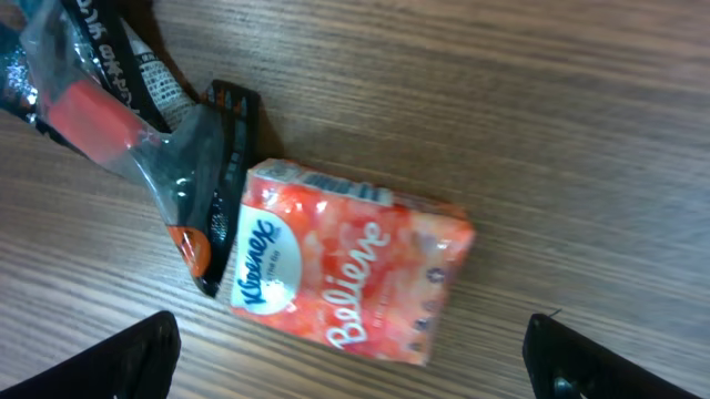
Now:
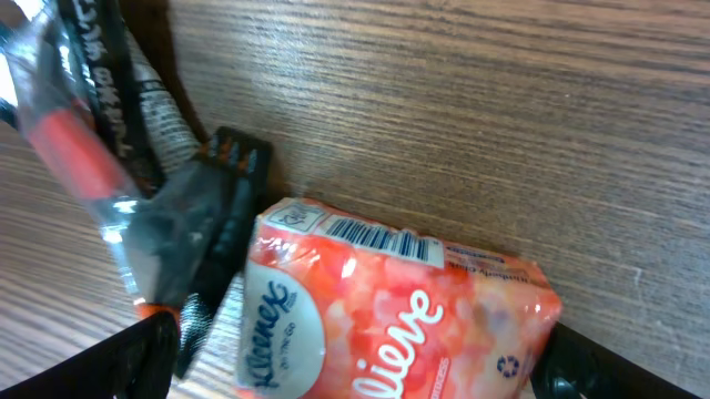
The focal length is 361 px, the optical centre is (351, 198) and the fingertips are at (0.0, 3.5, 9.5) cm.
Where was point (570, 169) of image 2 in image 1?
[488, 135]
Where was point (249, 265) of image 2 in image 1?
[241, 208]
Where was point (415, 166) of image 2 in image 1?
[373, 135]
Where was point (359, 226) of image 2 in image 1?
[329, 179]
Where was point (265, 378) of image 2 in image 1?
[255, 296]
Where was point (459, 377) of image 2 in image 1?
[401, 284]
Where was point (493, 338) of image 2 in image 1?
[424, 255]
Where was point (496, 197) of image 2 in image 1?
[435, 158]
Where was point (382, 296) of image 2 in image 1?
[345, 227]
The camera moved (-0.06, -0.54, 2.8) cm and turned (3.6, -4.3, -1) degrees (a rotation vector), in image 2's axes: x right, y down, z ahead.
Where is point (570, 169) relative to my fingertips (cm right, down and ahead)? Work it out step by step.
Match in image 1: (488, 135)
Lens distortion: small
Corrected for the turn = (488, 135) rotated by (-3.6, 4.3, 1) degrees = (519, 159)
Shift in x = 519 - 570 = -51 px
Pixels from centre = 519 - 351 = 168 px
Depth = (focal length × move right - pixels from centre × move ahead) / shift = (361 × (-0.06) - 168 × 2.8) / (-51) = (-21.66 - 470.4) / (-51) = -492.06 / (-51) = 9.6 cm
Right of the camera = (x - centre x) × depth / focal length = (570 - 351) × 9.6 / 361 = 5.8 cm
Down from the camera = (y - centre y) × depth / focal length = (169 - 198) × 9.6 / 361 = -0.8 cm
Offset = (right, down, depth) - fingertips = (5.8, -0.8, 9.6) - (0.0, 3.5, 9.5) = (5.8, -4.3, 0.1) cm
Is that point where the fingertips would close? no
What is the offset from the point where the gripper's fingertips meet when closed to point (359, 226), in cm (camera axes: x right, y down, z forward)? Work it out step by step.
Match in image 1: (329, 179)
Lens distortion: small
Corrected for the turn = (329, 179) rotated by (-3.6, 4.3, 1) degrees = (356, 202)
Shift in y = 202 - 226 = -24 px
Pixels from centre = 202 - 198 = 4 px
Depth = (focal length × move down - pixels from centre × move ahead) / shift = (361 × (-0.54) - 4 × 2.8) / (-24) = (-194.94 - 11.2) / (-24) = -206.14 / (-24) = 8.6 cm
Right of the camera = (x - centre x) × depth / focal length = (359 - 351) × 8.6 / 361 = 0.2 cm
Down from the camera = (y - centre y) × depth / focal length = (226 - 198) × 8.6 / 361 = 0.7 cm
Offset = (right, down, depth) - fingertips = (0.2, 0.7, 8.6) - (0.0, 3.5, 9.5) = (0.2, -2.8, -0.9) cm
Is that point where the fingertips would close? no
